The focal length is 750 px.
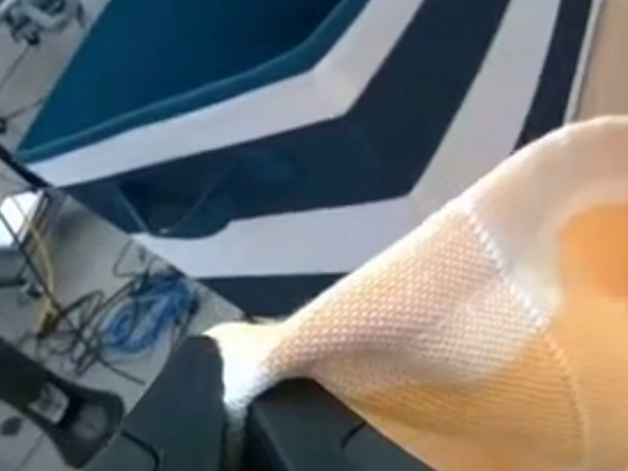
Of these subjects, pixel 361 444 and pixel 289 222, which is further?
pixel 289 222

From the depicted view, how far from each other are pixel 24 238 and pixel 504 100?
278.9 centimetres

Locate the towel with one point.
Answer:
(608, 329)

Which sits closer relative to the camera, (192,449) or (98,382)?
(192,449)

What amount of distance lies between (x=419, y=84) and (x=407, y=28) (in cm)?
3.0

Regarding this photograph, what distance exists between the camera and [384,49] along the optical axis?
1.171ft

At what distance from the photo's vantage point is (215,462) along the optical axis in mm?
67

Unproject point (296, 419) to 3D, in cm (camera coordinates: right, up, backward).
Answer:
(-0.2, -1.9, -7.7)

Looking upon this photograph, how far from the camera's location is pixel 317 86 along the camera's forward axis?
0.341 m

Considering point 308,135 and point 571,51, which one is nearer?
point 308,135

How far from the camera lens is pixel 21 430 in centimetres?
232.9

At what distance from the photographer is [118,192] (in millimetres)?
455

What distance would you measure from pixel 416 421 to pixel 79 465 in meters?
2.119

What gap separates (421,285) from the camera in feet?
0.335

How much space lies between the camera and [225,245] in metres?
0.493

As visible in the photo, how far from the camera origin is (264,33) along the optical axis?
634mm

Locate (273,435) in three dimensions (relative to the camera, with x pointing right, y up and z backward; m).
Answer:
(-0.004, -0.020, -0.074)
